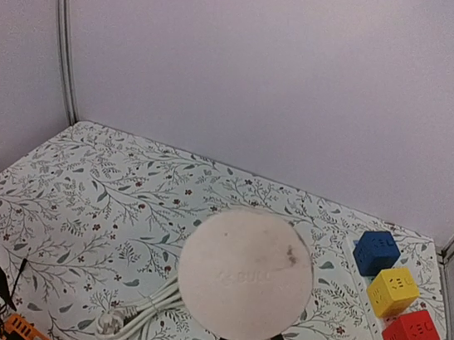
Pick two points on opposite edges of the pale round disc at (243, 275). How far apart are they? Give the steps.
Actual size ~ 3.5 cm
Opposite edges: (178, 275), (312, 275)
Apparent size = 312 - 178 = 134 px
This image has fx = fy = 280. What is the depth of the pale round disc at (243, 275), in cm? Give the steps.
Depth = focal length * actual size / apparent size = 280 * 3.5 / 134 = 7.3 cm
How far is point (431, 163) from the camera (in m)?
0.520
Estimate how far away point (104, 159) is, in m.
0.659
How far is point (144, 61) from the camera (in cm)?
61.7
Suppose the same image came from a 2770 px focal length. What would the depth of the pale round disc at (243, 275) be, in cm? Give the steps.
Depth = focal length * actual size / apparent size = 2770 * 3.5 / 134 = 72.4 cm
